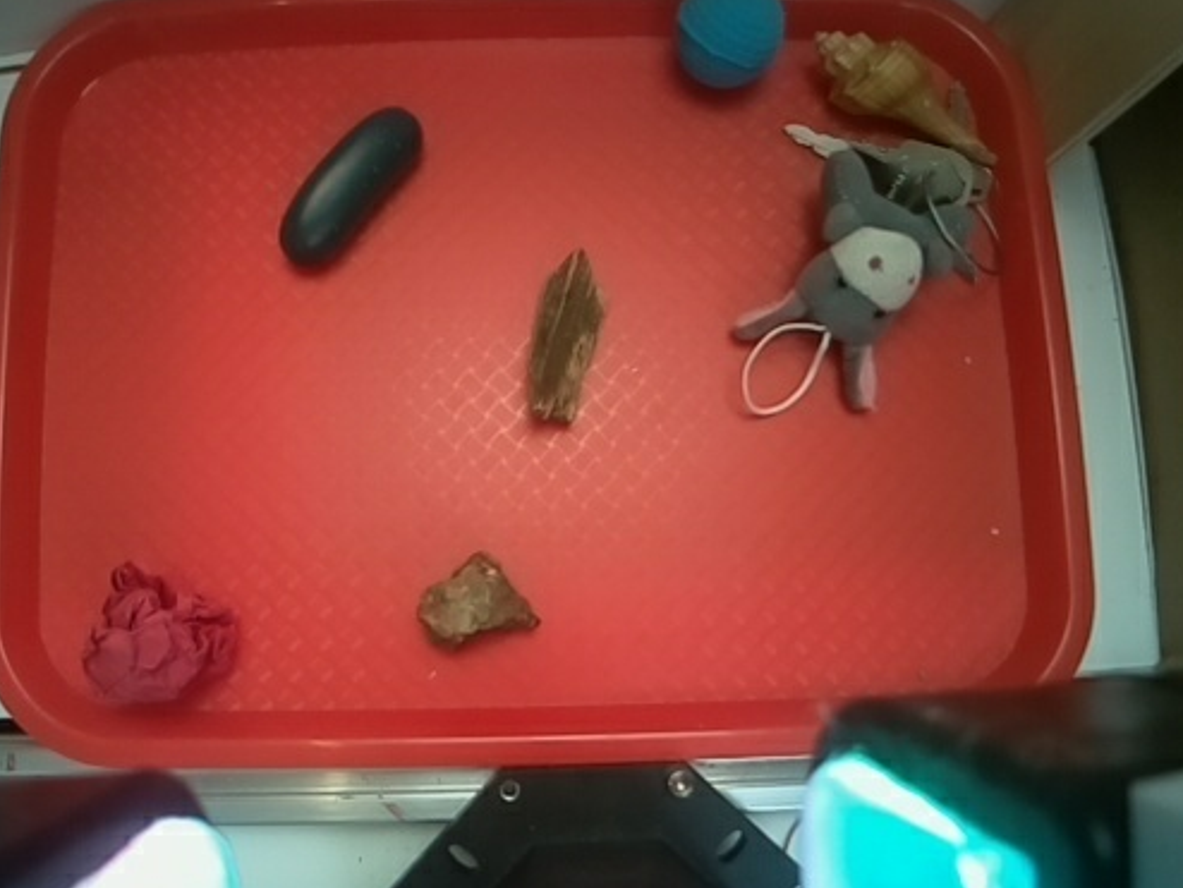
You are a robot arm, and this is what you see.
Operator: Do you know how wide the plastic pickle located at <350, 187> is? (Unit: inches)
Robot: My estimate is 1 inch.
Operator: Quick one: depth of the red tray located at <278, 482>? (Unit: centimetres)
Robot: It's 30 centimetres away.
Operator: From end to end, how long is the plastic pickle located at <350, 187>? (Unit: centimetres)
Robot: 7 centimetres or so.
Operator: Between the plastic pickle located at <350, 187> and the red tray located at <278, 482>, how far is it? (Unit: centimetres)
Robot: It comes to 11 centimetres.
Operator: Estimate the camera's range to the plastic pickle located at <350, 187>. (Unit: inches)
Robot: About 11 inches from the camera.
